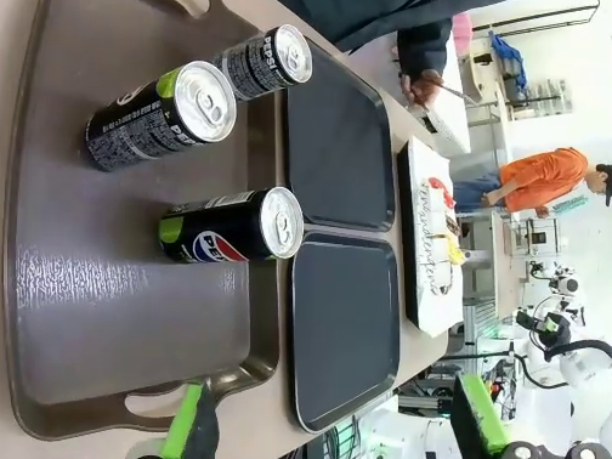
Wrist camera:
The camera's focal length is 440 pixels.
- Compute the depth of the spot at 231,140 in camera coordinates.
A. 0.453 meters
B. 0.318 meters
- A
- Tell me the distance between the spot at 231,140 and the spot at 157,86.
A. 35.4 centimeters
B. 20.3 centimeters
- B
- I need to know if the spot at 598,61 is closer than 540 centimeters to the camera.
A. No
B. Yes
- B
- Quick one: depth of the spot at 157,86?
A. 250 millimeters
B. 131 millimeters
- A
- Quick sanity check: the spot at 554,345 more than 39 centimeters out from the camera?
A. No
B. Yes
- B
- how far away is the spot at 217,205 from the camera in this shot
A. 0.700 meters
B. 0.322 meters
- B
